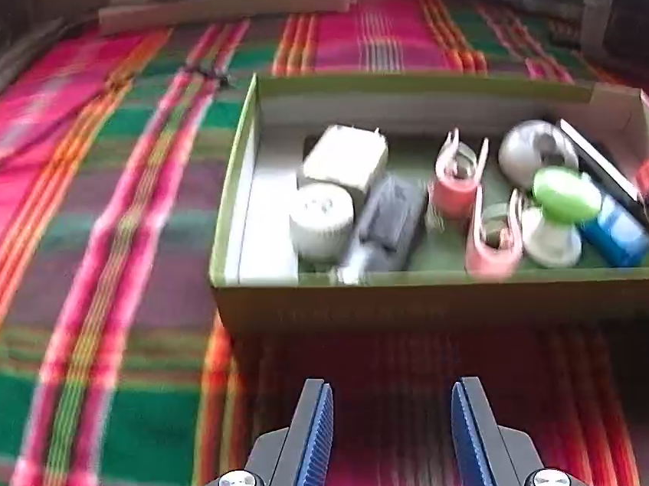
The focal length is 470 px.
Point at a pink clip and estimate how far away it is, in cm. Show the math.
Pixel: (458, 174)
Edge pixels: (434, 169), (479, 181)
Size in pixels = √((479 − 434)² + (181 − 169)²) = 47 px
Real size ≈ 2.2 cm
Depth = focal length × real size ÷ size in pixels = 470 × 2.2 ÷ 47 = 22.0 cm
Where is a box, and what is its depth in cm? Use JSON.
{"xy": [263, 288], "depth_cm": 14.8}
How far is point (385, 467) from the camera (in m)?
0.15
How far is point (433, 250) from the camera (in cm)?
20.7
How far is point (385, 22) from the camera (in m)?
0.39
